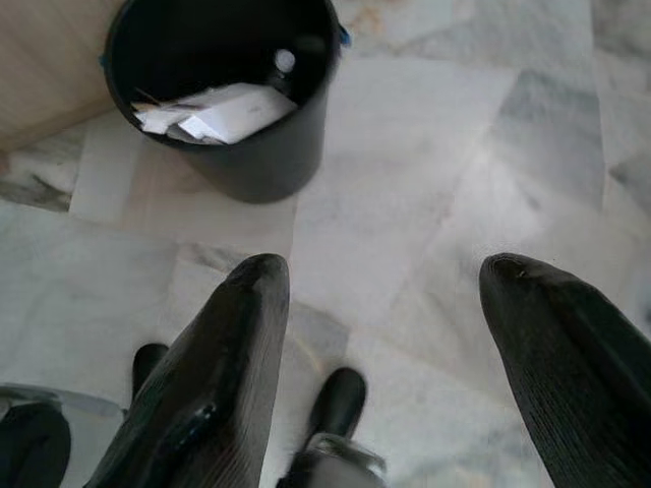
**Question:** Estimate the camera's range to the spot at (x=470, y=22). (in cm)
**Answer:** Its depth is about 82.7 cm.

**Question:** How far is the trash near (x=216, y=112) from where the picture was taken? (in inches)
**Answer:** It's about 21.7 in away.

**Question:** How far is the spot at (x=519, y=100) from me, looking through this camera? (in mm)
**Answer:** The camera is 789 mm from the spot at (x=519, y=100).

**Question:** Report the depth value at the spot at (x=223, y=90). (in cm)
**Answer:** About 64.0 cm from the camera.

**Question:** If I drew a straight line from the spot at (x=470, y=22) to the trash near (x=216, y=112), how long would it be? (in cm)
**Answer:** It's about 58.4 cm.

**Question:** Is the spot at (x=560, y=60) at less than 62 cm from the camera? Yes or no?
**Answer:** No

